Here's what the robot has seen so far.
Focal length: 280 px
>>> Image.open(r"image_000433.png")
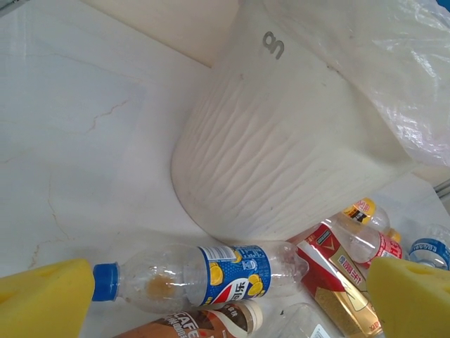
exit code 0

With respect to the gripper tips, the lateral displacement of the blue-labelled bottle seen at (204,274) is two centimetres to the left.
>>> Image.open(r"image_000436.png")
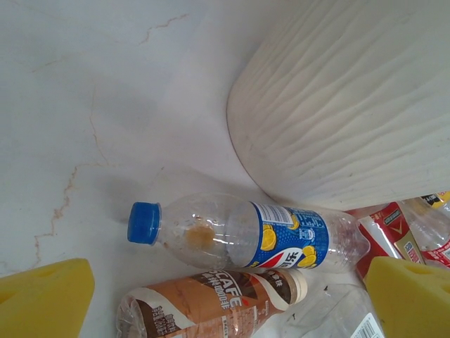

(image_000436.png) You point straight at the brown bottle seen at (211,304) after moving one centimetre to the left and nine centimetres down.
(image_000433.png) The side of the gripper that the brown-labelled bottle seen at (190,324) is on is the left.
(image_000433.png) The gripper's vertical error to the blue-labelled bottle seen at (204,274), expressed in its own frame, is thirteen centimetres down.
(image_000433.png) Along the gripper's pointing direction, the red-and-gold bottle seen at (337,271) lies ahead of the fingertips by eighteen centimetres.
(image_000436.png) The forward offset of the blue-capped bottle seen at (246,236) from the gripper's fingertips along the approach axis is ten centimetres.
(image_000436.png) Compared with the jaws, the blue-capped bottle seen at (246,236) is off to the right.
